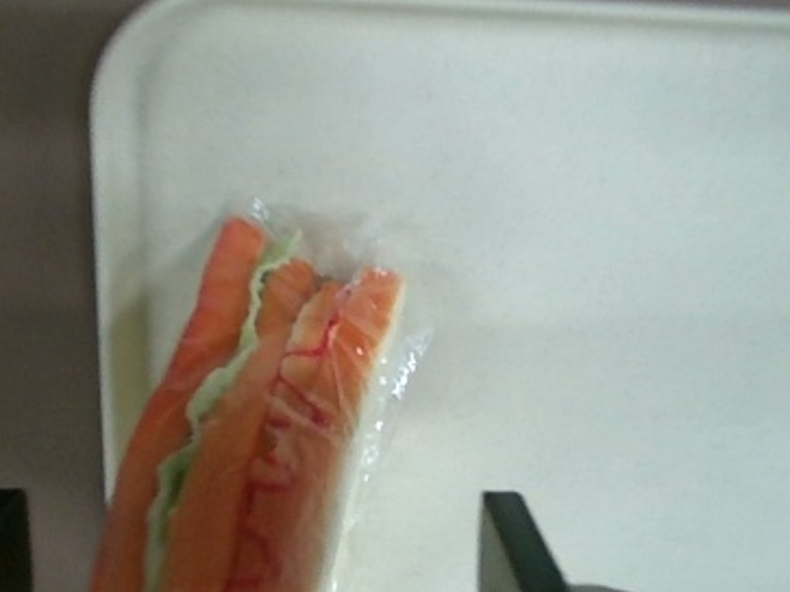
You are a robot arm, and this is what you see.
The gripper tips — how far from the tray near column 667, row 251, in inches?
5.7 inches.
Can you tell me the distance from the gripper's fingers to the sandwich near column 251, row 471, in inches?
0.3 inches.
